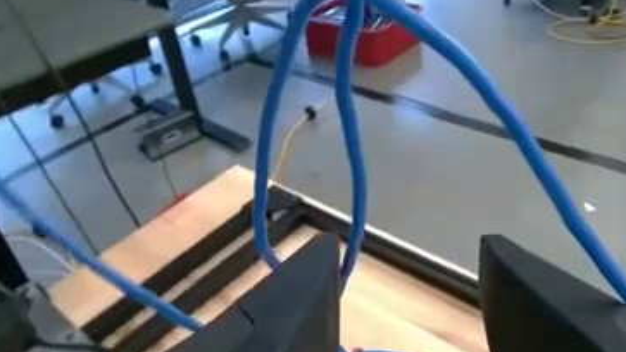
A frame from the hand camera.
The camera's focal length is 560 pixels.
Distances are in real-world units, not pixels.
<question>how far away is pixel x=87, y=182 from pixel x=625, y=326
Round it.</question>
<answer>2.5 m</answer>
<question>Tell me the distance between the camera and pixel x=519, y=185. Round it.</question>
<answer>2.0 m</answer>
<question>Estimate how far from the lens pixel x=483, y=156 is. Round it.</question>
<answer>2.1 m</answer>
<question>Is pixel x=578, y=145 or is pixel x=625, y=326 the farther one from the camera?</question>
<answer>pixel x=578, y=145</answer>
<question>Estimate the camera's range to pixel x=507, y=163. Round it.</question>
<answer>2.1 m</answer>
